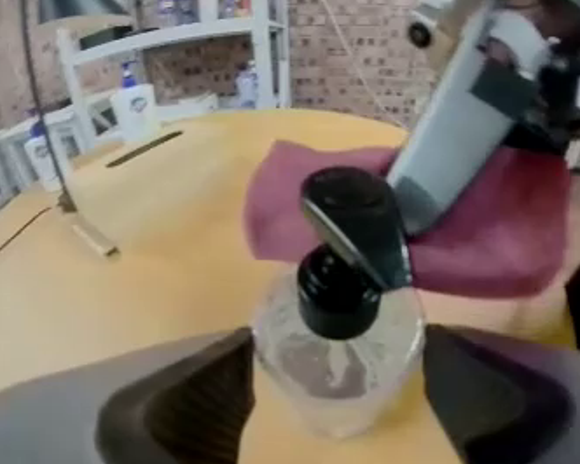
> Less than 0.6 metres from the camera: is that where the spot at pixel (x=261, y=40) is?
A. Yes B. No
B
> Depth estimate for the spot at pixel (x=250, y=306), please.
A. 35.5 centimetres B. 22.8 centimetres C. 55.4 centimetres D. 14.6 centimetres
B
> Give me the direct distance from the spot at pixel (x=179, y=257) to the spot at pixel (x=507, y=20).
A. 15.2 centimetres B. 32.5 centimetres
B
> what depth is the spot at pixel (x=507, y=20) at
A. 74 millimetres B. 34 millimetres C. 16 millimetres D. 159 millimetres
A
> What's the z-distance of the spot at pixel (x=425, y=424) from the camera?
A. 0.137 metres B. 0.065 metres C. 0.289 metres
A
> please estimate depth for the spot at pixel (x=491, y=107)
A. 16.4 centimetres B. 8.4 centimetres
B
